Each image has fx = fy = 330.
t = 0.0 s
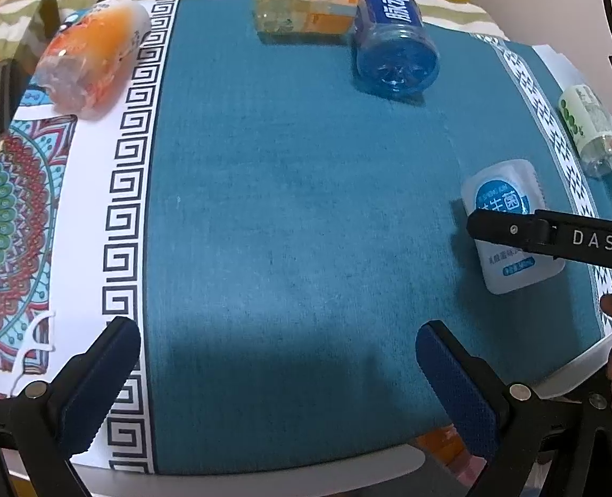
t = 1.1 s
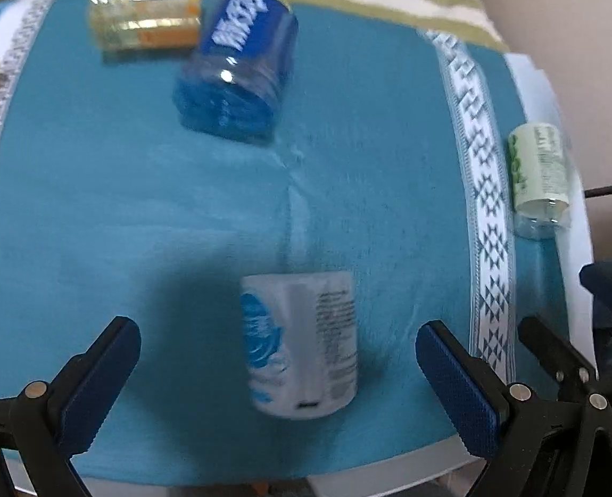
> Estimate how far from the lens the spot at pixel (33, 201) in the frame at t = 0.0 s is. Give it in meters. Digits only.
0.160
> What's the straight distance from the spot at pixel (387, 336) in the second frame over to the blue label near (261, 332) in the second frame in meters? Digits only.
0.115
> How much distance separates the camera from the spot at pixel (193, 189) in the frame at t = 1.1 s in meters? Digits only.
0.200
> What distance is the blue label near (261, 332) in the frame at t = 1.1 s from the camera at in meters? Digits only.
0.157
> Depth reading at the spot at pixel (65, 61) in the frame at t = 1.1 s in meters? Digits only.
0.173
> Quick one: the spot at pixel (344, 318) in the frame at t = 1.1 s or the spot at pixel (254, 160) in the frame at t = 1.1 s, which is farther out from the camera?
spot at pixel (254, 160) in the frame at t = 1.1 s
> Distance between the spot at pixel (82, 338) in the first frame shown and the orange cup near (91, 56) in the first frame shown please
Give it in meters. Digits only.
0.177
